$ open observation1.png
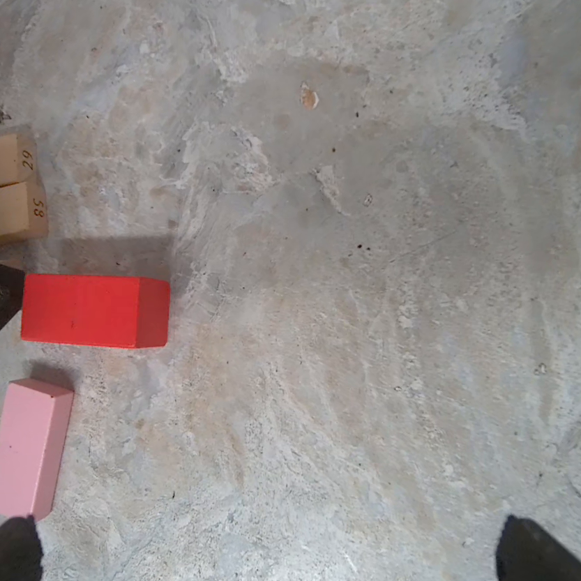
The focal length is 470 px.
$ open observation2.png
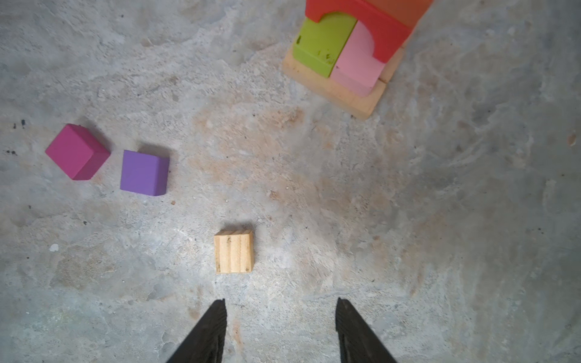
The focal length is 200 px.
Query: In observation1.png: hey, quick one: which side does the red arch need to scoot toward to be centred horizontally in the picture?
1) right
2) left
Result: 1
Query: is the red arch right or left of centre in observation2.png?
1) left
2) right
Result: 2
